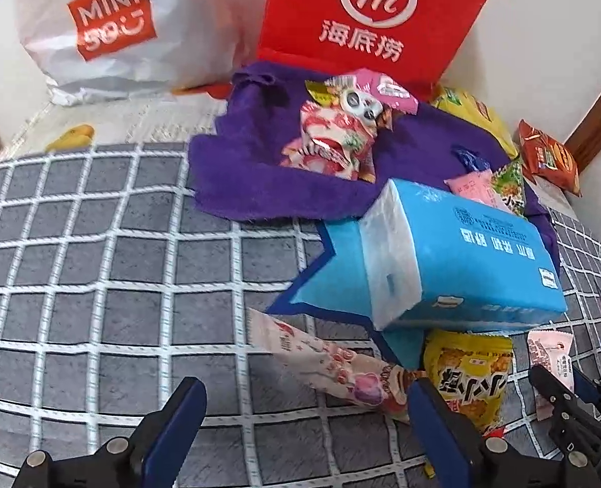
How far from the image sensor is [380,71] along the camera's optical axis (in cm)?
33.2

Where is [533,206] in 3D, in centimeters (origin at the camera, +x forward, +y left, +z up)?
(28.1, -26.0, 5.5)

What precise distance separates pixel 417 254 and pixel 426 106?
0.956ft

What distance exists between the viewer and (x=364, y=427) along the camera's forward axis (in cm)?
14.7

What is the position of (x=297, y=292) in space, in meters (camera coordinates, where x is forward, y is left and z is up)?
(0.189, 0.002, -0.029)

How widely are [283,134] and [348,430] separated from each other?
247 millimetres

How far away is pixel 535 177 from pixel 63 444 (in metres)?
0.686

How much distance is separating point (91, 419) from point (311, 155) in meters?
0.224

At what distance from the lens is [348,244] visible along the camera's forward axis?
221mm

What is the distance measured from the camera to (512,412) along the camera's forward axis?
0.168 meters

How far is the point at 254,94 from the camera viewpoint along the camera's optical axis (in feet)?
0.862

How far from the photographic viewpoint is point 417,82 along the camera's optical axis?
33.9cm

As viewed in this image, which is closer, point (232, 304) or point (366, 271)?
point (232, 304)

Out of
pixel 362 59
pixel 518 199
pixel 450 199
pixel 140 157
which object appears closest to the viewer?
pixel 450 199

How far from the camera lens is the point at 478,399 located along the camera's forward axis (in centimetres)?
12.9

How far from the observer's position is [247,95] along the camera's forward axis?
26.0 centimetres

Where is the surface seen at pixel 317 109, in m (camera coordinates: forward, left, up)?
(0.237, -0.013, 0.110)

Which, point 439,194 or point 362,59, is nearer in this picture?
point 439,194

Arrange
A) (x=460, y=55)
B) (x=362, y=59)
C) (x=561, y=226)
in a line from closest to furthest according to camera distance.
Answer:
(x=362, y=59), (x=561, y=226), (x=460, y=55)

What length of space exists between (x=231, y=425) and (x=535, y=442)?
22.5cm

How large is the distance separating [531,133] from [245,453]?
2.155ft

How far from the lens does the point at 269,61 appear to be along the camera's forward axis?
31.7cm

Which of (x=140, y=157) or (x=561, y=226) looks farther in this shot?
(x=561, y=226)
